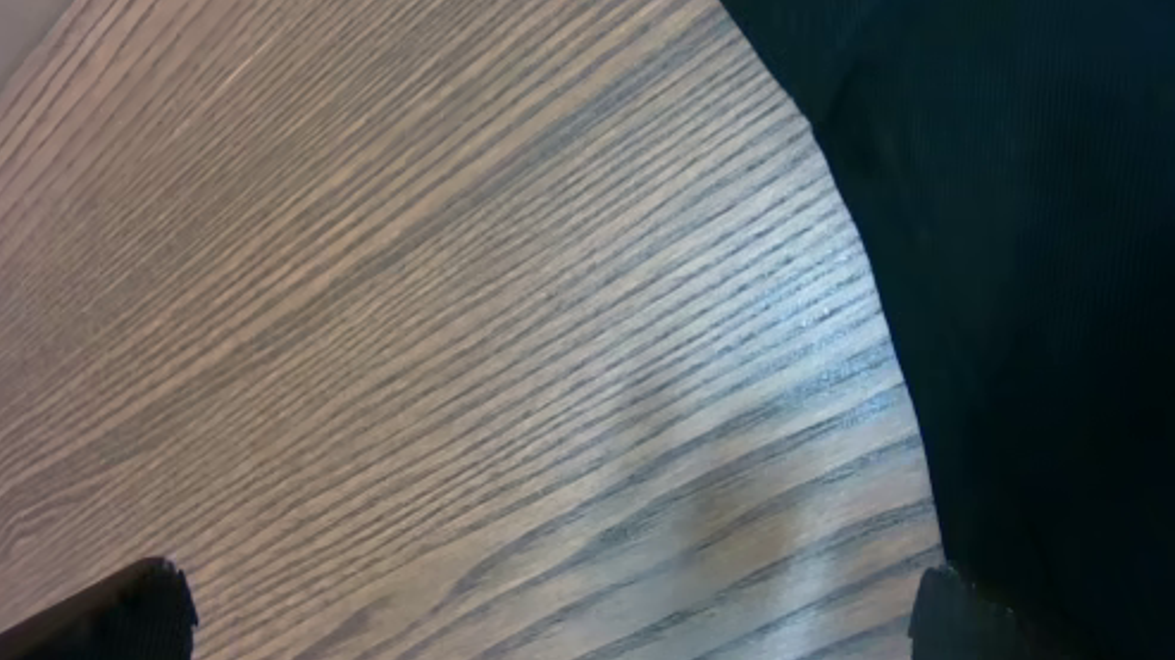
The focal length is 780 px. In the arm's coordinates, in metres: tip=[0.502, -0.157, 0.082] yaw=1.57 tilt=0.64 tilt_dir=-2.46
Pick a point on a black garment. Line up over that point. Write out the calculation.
Black garment: at (1042, 51)
Where the gripper would land: (722, 492)
Offset right in the picture ≈ 0.063 m
Offset up in the picture ≈ 0.087 m
Picture right, in the arm's axes = (cos(yaw), sin(yaw)) = (cos(1.57), sin(1.57)) = (0.001, 1.000)
Picture up, in the arm's axes = (-sin(yaw), cos(yaw)) = (-1.000, 0.001)
Move = offset right × picture right + offset up × picture up = 0.063 × (0.001, 1.000) + 0.087 × (-1.000, 0.001) = (-0.087, 0.063) m
Target = tip + move = (0.502, -0.157) + (-0.087, 0.063) = (0.415, -0.094) m
Length of the move = √((-0.087)² + 0.063²) = 0.107 m
Lined up before moving (within 0.02 m)? 0.107 ≥ 0.02, so no
